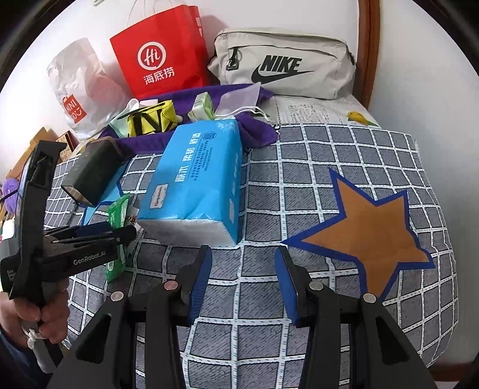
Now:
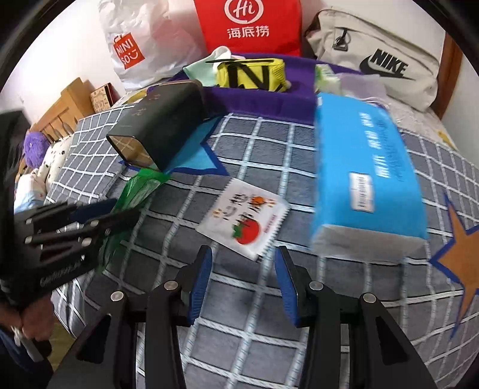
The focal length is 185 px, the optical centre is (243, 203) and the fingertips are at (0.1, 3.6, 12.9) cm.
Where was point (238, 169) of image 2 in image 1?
[132, 197]
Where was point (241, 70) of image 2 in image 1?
[143, 118]
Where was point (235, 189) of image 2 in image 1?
[127, 212]
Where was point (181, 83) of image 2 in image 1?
[101, 140]
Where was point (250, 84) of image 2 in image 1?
[150, 127]
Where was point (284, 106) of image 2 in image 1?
[164, 142]
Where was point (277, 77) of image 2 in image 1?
[166, 117]
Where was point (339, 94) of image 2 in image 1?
[207, 118]
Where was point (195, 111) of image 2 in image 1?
[113, 159]
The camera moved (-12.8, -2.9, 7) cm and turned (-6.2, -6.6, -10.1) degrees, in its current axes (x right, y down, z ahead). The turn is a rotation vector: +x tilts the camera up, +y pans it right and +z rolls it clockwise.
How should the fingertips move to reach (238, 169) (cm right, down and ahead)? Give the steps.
Match in image 1: (132, 197)
Lens distortion: too large to triangulate
Estimated depth ~ 18.7 cm
Right of the camera = (x - centre x) * depth / focal length = (238 - 243) * 18.7 / 185 = -0.5 cm
Down from the camera = (y - centre y) * depth / focal length = (169 - 203) * 18.7 / 185 = -3.4 cm
Offset = (right, down, depth) - fingertips = (-0.5, -3.4, 18.7) - (0.1, 3.6, 12.9) = (-0.6, -7.0, 5.8) cm
Between the fingers? no
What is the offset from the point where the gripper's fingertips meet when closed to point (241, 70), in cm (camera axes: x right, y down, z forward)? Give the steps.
Match in image 1: (143, 118)
Lens distortion: too large to triangulate
Estimated depth ~ 23.1 cm
Right of the camera ~ -0.3 cm
Down from the camera ~ -20.5 cm
Offset = (right, down, depth) - fingertips = (-0.3, -20.5, 23.1) - (0.1, 3.6, 12.9) = (-0.4, -24.1, 10.2) cm
Between the fingers? no
